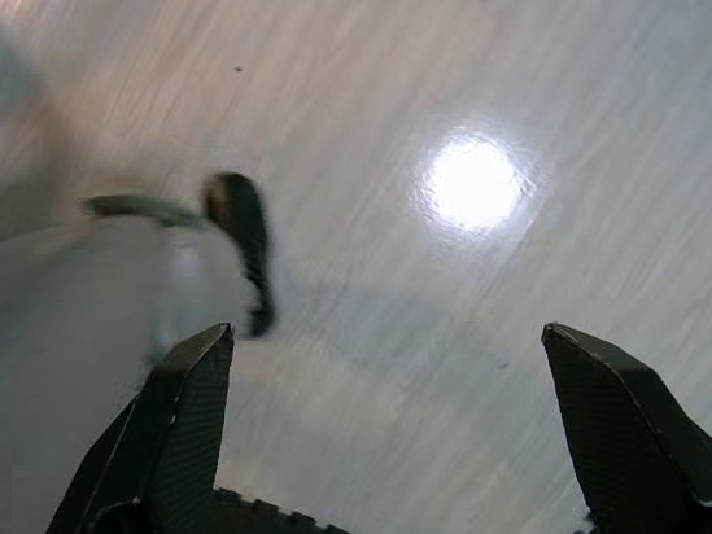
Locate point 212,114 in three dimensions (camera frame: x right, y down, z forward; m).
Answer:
(-0.158, -0.168, 0.576)

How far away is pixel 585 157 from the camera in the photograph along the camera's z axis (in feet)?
1.967

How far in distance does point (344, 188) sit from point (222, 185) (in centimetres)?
13.8

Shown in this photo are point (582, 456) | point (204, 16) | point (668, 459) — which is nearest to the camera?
point (668, 459)

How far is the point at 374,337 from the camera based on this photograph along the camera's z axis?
63.8 cm

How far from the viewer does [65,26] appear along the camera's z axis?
1.875ft

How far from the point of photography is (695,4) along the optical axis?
1.900 ft

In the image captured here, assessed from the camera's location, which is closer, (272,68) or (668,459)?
(668,459)

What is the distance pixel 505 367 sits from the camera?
2.151 feet

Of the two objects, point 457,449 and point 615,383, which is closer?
point 615,383

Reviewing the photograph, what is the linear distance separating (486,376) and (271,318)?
0.902ft

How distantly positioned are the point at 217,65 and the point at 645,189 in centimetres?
50.3

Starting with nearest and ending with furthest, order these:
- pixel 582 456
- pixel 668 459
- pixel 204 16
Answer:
pixel 668 459
pixel 582 456
pixel 204 16

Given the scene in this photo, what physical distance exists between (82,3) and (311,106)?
0.888 feet

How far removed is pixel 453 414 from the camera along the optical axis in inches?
26.41

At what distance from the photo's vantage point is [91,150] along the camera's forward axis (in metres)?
0.604

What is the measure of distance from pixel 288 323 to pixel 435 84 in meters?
0.318

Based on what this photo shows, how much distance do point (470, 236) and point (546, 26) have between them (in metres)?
0.241

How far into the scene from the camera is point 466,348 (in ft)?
2.116

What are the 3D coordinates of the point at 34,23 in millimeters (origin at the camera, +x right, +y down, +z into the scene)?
(-352, -266, 568)

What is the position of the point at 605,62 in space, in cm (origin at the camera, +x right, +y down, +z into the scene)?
(27.3, -22.4, 58.2)

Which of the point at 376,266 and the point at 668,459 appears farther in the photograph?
the point at 376,266

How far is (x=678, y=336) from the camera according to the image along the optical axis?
0.658 metres
